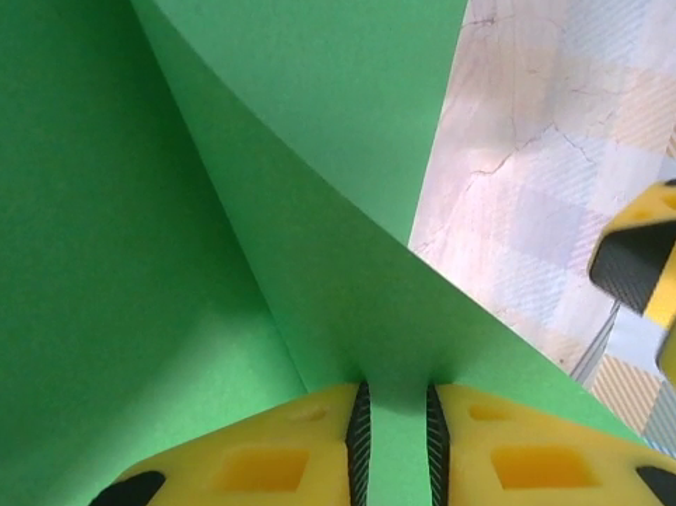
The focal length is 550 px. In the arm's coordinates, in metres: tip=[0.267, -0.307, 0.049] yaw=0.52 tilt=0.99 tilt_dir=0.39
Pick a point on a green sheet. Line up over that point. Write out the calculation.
Green sheet: at (118, 334)
Where the gripper would land: (389, 407)
Gap right in the image ≈ -0.025 m
Gap up in the image ≈ 0.021 m
Image right, in the arm's axes = (cos(yaw), sin(yaw)) = (cos(0.52), sin(0.52)) = (0.868, 0.497)
Image up, in the arm's axes = (-sin(yaw), cos(yaw)) = (-0.497, 0.868)
Move = gap right · image right + gap up · image up = -0.025 · (0.868, 0.497) + 0.021 · (-0.497, 0.868) = (-0.032, 0.006) m
Goal = tip + move = (0.267, -0.307) + (-0.032, 0.006) = (0.235, -0.301) m
Length of the move = √((-0.032)² + 0.006²) = 0.033 m
Lined up before moving (within 0.02 m)? 0.033 ≥ 0.02, so no
